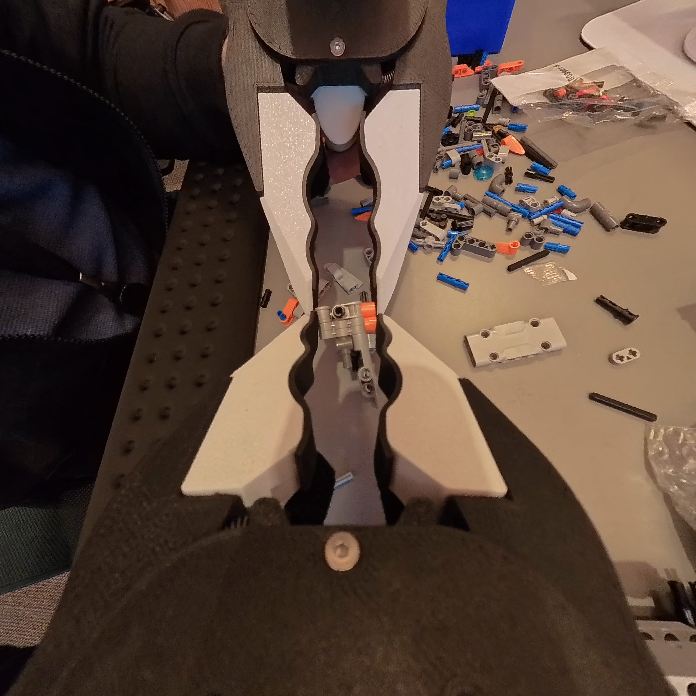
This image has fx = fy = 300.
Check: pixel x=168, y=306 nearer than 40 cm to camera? yes
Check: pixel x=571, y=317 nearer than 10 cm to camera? no
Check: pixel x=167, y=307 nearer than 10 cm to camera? no
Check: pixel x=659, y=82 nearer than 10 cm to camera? no
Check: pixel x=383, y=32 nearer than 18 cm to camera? yes
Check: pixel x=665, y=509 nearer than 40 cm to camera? yes
